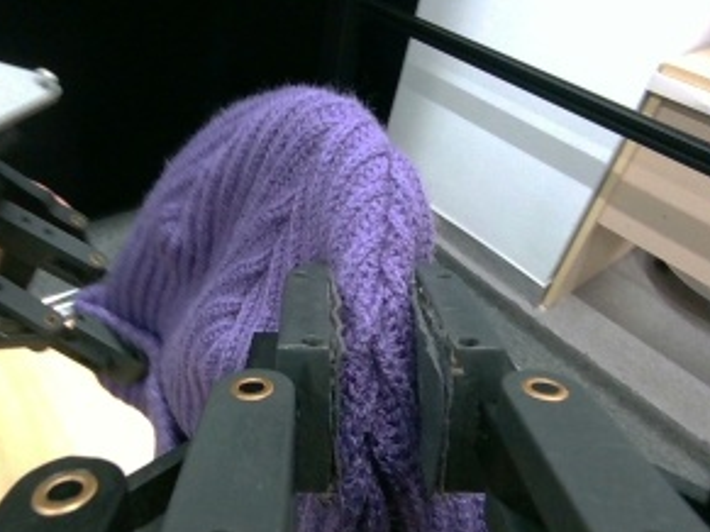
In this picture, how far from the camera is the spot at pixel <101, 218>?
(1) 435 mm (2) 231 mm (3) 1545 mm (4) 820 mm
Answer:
(3)
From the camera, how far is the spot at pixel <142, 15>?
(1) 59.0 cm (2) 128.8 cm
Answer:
(2)
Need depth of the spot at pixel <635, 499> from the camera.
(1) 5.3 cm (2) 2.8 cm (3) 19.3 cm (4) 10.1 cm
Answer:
(1)
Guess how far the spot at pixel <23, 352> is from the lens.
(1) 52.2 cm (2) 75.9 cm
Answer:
(1)
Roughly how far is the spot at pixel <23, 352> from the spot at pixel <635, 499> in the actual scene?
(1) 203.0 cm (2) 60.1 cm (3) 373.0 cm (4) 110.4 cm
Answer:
(2)
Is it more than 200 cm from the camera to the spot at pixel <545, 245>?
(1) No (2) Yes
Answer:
(1)
